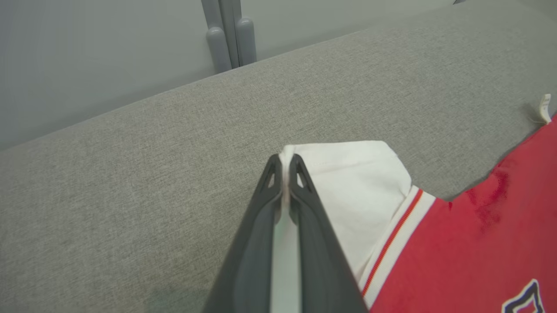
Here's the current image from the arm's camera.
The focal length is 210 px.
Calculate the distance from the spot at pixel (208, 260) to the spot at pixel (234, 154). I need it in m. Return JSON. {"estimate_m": 0.078}
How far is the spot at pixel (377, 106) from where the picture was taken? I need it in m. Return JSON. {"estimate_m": 0.203}
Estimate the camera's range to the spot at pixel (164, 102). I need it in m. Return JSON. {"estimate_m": 0.211}
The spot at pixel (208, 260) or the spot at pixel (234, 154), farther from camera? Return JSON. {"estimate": "spot at pixel (234, 154)"}
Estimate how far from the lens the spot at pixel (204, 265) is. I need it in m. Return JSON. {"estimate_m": 0.136}
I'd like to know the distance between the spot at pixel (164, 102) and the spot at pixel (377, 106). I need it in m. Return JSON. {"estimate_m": 0.210}
